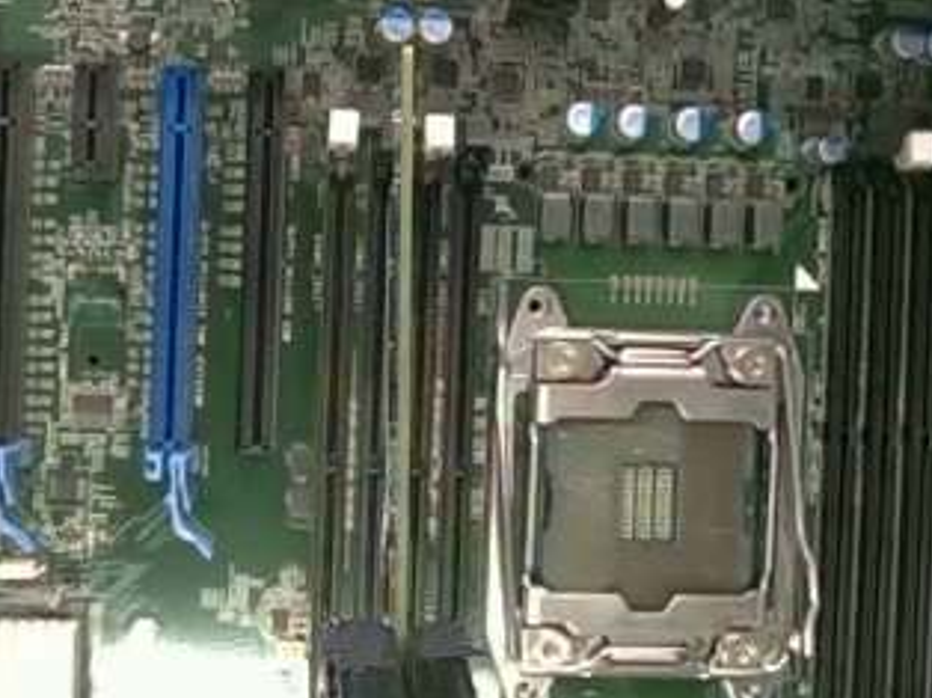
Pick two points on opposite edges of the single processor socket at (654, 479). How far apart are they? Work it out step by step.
True size ≈ 8.3 cm
Opposite edges: (652, 671), (657, 329)
Size in pixels = √((657 − 652)² + (671 − 329)²) = 342 px
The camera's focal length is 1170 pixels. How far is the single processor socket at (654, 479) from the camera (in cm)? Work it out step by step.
Distance = focal length × true size / size in pixels = 1170 × 8.3 / 342 = 28.4 cm
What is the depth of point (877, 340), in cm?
28.8
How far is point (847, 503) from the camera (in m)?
0.286
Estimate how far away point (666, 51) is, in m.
0.288
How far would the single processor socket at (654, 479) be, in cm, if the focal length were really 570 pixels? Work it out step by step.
Distance = focal length × true size / size in pixels = 570 × 8.3 / 342 = 13.8 cm
